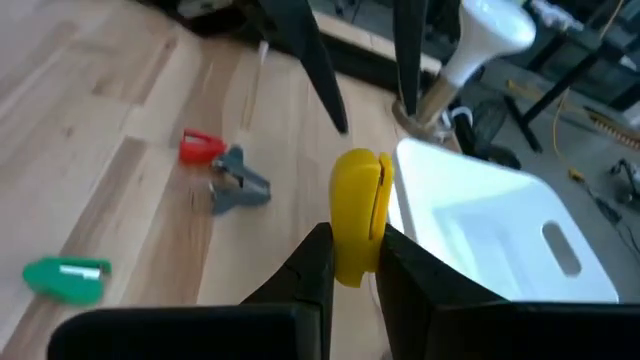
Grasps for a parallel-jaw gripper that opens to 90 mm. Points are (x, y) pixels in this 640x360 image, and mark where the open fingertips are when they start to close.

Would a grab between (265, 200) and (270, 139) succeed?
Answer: No

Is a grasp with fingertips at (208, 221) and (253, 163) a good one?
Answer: Yes

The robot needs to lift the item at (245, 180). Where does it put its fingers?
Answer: [[196, 172], [281, 196]]

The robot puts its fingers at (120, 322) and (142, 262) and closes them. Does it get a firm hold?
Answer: No

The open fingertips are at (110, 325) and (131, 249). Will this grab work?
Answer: No

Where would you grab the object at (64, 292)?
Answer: [[50, 323], [84, 249]]

